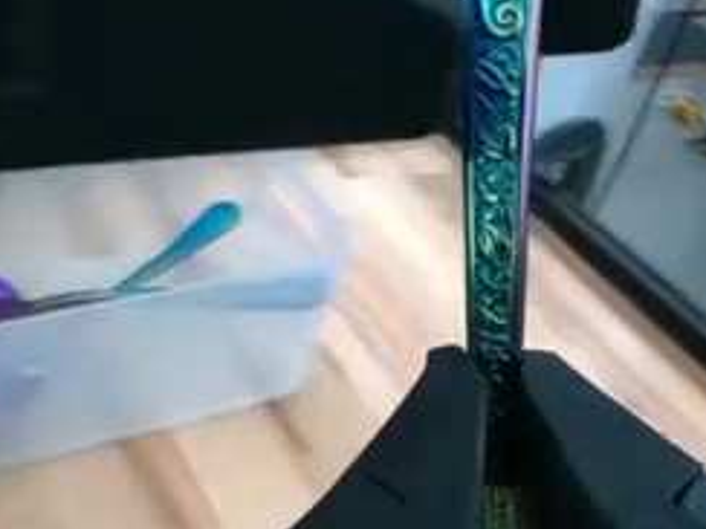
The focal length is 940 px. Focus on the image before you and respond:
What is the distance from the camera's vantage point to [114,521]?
0.38 meters

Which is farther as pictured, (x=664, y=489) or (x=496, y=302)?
(x=496, y=302)

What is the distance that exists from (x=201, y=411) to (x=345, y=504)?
14.38 inches

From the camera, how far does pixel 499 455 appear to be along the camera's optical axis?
10.3cm

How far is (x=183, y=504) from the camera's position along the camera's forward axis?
38.9 centimetres

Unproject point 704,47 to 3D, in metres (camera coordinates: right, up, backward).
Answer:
(1.386, 0.853, -3.570)

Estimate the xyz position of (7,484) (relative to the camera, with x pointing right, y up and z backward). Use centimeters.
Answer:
(-13.4, -8.6, -38.2)

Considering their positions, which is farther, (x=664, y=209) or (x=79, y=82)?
(x=664, y=209)

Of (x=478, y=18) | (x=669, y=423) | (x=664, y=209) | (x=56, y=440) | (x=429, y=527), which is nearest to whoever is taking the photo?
(x=429, y=527)

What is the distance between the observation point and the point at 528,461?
95 mm

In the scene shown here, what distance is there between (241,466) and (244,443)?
0.01m

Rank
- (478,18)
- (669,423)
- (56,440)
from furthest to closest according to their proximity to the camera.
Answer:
(669,423) > (56,440) > (478,18)

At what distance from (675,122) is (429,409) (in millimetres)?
3046

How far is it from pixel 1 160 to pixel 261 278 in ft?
1.00

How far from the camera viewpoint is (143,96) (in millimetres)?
89

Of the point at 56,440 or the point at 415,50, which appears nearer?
the point at 415,50

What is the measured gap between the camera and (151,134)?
3.55 inches

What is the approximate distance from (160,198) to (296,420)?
0.609 feet

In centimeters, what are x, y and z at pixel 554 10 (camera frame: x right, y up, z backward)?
(2.4, 3.0, -10.8)

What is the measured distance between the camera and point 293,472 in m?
0.41

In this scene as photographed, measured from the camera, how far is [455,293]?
53.8cm

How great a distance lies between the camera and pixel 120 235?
52.4 cm

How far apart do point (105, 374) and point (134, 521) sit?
59 millimetres
